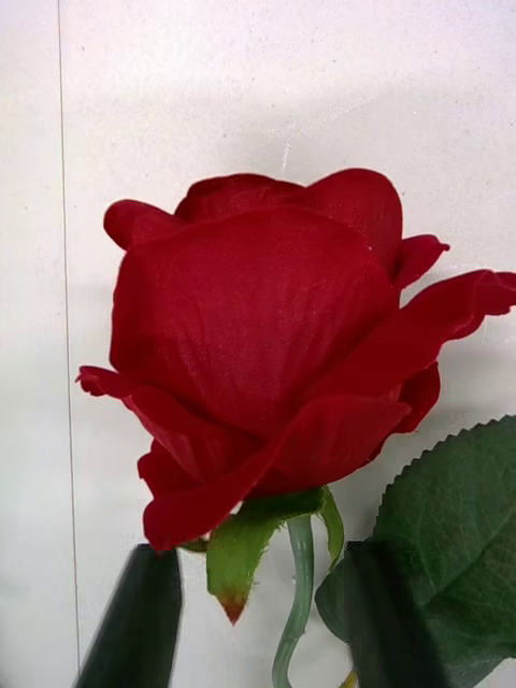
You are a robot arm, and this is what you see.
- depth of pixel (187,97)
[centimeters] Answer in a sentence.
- The depth of pixel (187,97) is 12.5 cm.
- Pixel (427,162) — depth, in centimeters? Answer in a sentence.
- The range from the camera to pixel (427,162) is 11.5 cm.
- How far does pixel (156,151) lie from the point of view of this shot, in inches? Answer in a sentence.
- From the lens, pixel (156,151) is about 5.1 in away.
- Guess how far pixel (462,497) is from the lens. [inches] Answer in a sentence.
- From the viewpoint of this photo, pixel (462,497) is 3.5 in away.
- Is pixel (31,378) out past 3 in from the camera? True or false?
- True.
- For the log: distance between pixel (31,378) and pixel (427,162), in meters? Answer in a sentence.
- The segment joining pixel (31,378) and pixel (427,162) has a length of 0.144 m.
